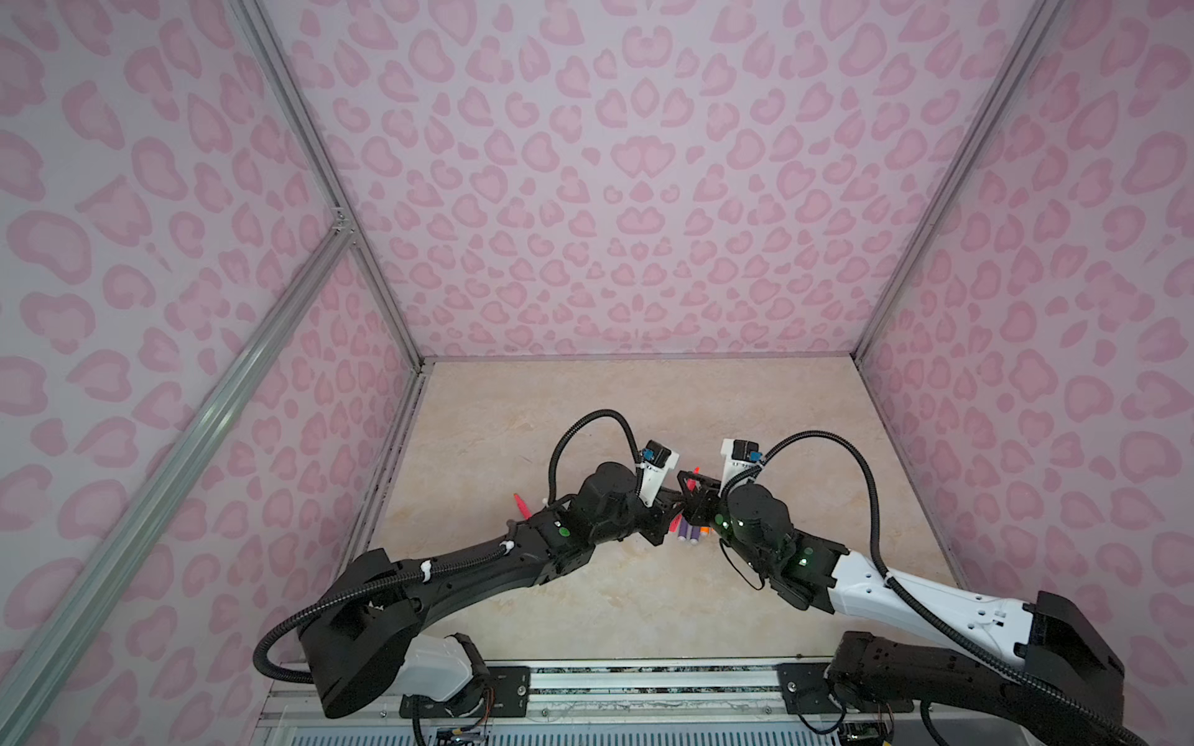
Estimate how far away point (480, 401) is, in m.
1.16
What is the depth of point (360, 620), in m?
0.46
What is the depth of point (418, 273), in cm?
106.8
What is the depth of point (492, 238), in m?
1.01
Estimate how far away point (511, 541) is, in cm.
55.3
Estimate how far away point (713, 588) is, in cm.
85.8
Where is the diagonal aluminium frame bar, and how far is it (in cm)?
(331, 250), 87.1 cm
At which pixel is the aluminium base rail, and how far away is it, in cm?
(550, 692), 76.0 cm
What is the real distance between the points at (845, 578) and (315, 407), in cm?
92.1
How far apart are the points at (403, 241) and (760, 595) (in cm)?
101.8
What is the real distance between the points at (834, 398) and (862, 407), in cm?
6.6
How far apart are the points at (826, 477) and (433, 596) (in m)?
0.84
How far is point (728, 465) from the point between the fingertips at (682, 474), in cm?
10.9
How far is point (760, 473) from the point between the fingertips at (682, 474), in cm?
14.8
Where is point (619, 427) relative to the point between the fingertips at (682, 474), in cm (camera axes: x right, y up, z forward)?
-10.9, 8.9, -13.7
